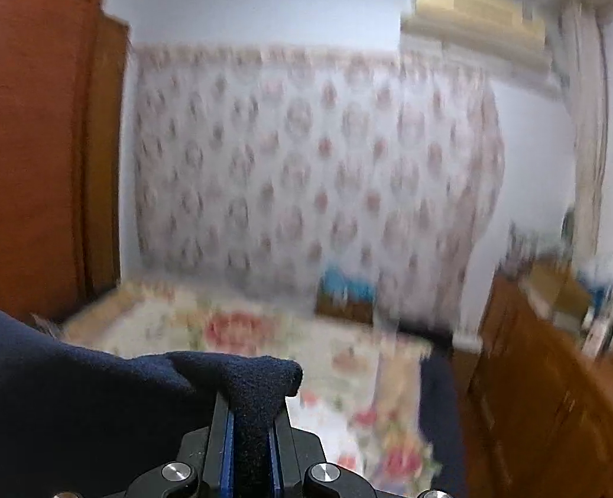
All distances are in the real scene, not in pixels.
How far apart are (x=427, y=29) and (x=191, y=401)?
2.084 meters

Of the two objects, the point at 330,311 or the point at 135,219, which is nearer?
the point at 330,311

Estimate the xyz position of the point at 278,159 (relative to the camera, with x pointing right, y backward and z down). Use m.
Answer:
(-0.150, -2.059, -0.510)

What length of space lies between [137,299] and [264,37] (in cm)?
162.3

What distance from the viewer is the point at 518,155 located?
181.3 cm

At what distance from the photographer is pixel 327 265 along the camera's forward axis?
214.1 cm

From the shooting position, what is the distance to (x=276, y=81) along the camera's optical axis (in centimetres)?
195.7

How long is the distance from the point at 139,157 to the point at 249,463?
2.420 m

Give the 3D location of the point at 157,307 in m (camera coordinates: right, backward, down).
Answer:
(-0.591, -1.369, 0.224)

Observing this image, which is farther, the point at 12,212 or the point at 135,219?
the point at 135,219

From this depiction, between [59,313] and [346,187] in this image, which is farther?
[346,187]

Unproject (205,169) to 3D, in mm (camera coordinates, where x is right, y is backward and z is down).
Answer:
(-589, -2126, -491)

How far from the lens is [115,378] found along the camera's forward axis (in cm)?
11.1

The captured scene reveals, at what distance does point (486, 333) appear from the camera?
6.272ft

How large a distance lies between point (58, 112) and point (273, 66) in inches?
48.76

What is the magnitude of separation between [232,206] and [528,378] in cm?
181.0

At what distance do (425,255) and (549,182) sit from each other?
0.920m

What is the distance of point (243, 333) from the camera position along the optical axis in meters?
1.305

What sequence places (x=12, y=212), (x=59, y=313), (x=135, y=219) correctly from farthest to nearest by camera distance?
(x=135, y=219)
(x=59, y=313)
(x=12, y=212)

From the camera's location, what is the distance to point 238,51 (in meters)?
1.940

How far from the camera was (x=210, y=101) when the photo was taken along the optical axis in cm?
202.9

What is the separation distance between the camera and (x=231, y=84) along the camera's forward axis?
6.529ft

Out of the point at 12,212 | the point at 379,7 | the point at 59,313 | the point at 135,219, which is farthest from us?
the point at 135,219
